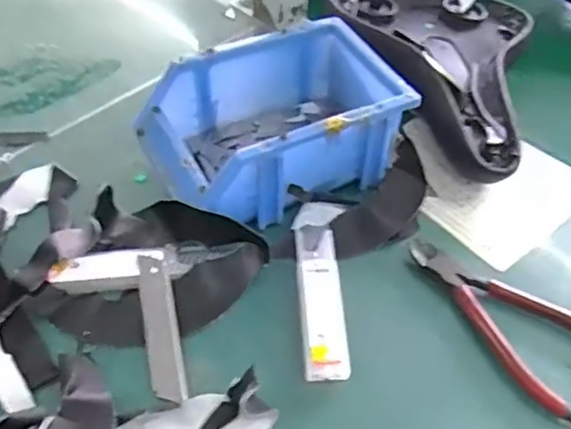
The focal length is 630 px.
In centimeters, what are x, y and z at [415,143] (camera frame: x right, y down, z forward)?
(10.8, -5.9, 52.0)

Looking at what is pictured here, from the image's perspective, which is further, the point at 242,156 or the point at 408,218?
the point at 408,218

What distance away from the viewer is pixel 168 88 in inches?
18.68

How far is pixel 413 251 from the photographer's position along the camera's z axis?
17.23 inches

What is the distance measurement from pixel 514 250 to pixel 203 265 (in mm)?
225

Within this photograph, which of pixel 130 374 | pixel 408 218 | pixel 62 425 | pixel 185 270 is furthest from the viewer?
pixel 408 218

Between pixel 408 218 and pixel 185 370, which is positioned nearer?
pixel 185 370

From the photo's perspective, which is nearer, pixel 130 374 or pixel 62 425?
pixel 62 425

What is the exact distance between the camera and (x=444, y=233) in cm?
46.1

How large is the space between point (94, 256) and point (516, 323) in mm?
283

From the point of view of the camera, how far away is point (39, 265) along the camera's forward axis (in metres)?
0.415

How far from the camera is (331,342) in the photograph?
385 mm

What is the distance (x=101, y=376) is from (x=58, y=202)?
154 mm

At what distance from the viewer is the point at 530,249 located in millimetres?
456

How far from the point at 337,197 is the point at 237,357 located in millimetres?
145

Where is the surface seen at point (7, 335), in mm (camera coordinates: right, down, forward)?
(-168, 73, 388)

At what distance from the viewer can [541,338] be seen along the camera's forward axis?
1.330 ft

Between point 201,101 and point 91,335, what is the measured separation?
20.1cm

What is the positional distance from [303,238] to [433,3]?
0.314m

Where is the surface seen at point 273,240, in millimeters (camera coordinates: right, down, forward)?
(-9, 18, 440)

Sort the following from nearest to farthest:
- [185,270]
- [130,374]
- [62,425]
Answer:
[62,425]
[130,374]
[185,270]

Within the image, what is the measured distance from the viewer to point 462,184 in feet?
1.614

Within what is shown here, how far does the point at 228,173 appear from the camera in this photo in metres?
0.407
